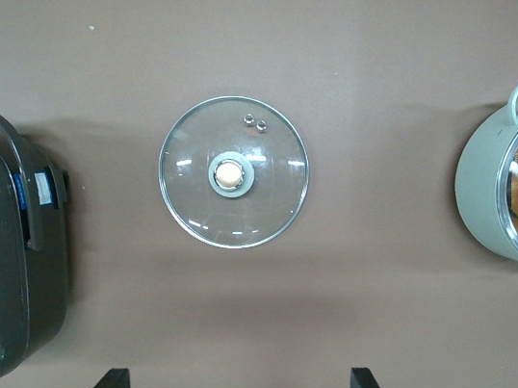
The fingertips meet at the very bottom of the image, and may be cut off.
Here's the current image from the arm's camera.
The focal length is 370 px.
Q: What left/right and up/down correction puts the lid dead ahead of the jaws?
a) right: 1.4 in, then down: 4.6 in
b) right: 1.4 in, then up: 4.6 in
c) left: 1.4 in, then up: 4.6 in
d) left: 1.4 in, then down: 4.6 in
A: c
Q: After going 30 in forward, am I still short of the lid?
a) Yes
b) No
A: b
